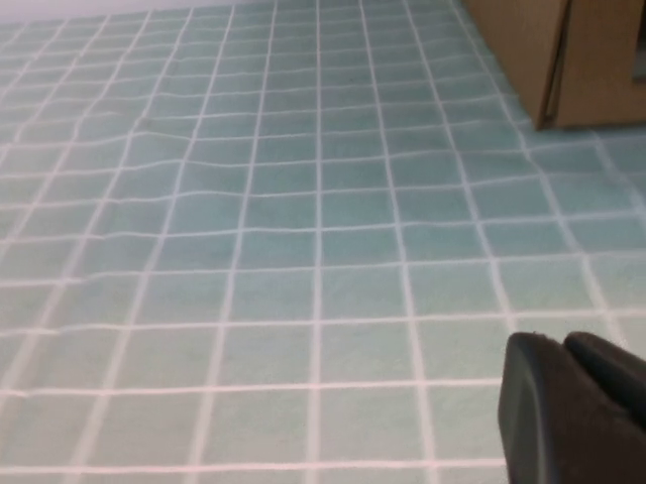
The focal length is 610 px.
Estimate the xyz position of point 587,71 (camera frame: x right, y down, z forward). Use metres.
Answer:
(0.174, -0.115, 0.396)

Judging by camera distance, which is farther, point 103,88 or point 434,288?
point 103,88

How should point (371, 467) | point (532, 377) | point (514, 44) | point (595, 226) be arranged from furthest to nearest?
point (514, 44) → point (595, 226) → point (371, 467) → point (532, 377)

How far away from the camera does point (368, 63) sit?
539 millimetres

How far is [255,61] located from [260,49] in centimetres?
2.5

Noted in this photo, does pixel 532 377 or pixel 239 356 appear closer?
pixel 532 377

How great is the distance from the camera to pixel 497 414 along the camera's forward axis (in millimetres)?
258

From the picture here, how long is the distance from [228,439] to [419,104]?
0.315 meters

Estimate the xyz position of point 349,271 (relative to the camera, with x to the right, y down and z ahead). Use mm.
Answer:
(18, 12, 330)

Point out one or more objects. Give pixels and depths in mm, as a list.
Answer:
- shoe box [535,50]: 419 mm

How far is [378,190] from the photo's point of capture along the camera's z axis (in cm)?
39.0

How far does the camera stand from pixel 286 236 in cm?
35.7

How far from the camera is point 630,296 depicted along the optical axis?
309 mm

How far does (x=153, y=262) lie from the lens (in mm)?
343

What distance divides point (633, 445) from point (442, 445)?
17.8cm

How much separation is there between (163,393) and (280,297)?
0.077 meters

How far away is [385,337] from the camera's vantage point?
29.4 cm

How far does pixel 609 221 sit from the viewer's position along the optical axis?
0.354m
